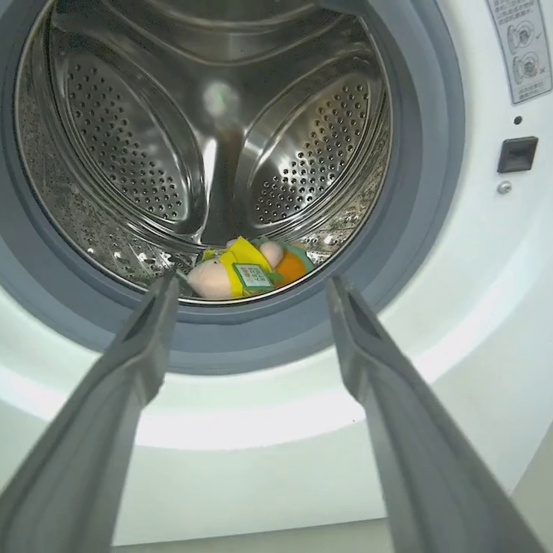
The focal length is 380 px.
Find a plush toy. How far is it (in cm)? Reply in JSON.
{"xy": [248, 269], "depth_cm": 46.1}
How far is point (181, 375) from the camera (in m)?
0.344
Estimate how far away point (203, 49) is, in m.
0.525
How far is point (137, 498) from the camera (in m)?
0.420
